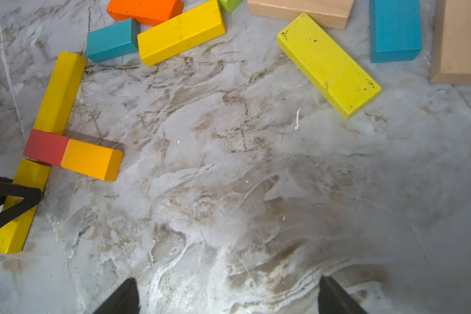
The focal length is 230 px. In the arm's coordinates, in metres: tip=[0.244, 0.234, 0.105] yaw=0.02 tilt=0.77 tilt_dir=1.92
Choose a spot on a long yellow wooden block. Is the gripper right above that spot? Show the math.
Long yellow wooden block: pixel (70, 64)
Spot straight below the gripper: (266, 259)
Error right in the picture ≈ -0.214 m
Error up in the picture ≈ 0.189 m
Picture right, in the arm's axes = (cos(yaw), sin(yaw)) = (cos(0.02), sin(0.02)) = (1.000, 0.020)
Picture up, in the arm's axes = (-sin(yaw), cos(yaw)) = (-0.020, 1.000)
Move = error right × picture right + error up × picture up = -0.214 × (1.000, 0.020) + 0.189 × (-0.020, 1.000) = (-0.218, 0.185) m
Goal = tip + move = (0.244, 0.234) + (-0.218, 0.185) = (0.026, 0.419) m
Length of the move = √((-0.218)² + 0.185²) = 0.286 m
Lined up (within 0.02 m)? 0.286 ≥ 0.02, so no
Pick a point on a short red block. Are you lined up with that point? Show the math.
Short red block: pixel (45, 145)
Spot straight below the gripper: (266, 259)
Error right in the picture ≈ -0.232 m
Error up in the picture ≈ 0.100 m
Picture right, in the arm's axes = (cos(yaw), sin(yaw)) = (cos(0.02), sin(0.02)) = (1.000, 0.020)
Picture up, in the arm's axes = (-sin(yaw), cos(yaw)) = (-0.020, 1.000)
Move = error right × picture right + error up × picture up = -0.232 × (1.000, 0.020) + 0.100 × (-0.020, 1.000) = (-0.234, 0.095) m
Goal = tip + move = (0.244, 0.234) + (-0.234, 0.095) = (0.010, 0.329) m
Length of the move = √((-0.234)² + 0.095²) = 0.253 m
Lined up (within 0.02 m)? 0.253 ≥ 0.02, so no
